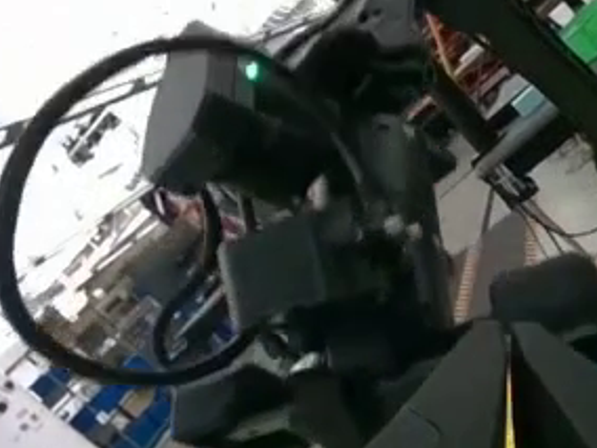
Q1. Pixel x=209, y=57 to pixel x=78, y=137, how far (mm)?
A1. 4595 mm.

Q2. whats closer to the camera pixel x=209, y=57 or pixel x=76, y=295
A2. Pixel x=209, y=57.

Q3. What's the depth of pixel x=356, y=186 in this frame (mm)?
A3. 292 mm.

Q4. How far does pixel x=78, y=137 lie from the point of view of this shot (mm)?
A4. 4654 mm.

